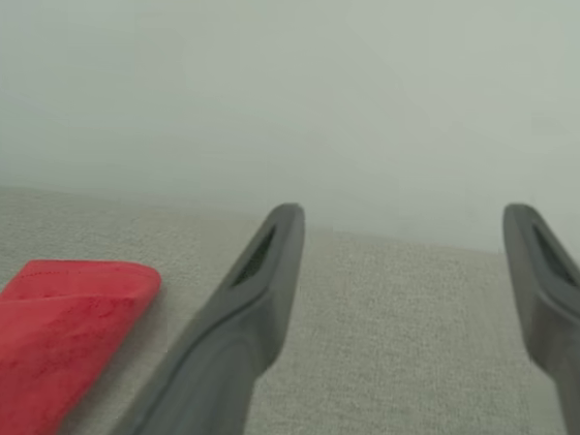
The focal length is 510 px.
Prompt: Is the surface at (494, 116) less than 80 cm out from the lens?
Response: yep

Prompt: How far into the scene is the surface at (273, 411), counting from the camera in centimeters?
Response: 25.8 cm

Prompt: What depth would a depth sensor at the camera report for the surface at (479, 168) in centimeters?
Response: 55.3 cm

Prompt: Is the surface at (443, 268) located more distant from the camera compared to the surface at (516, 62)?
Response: nope

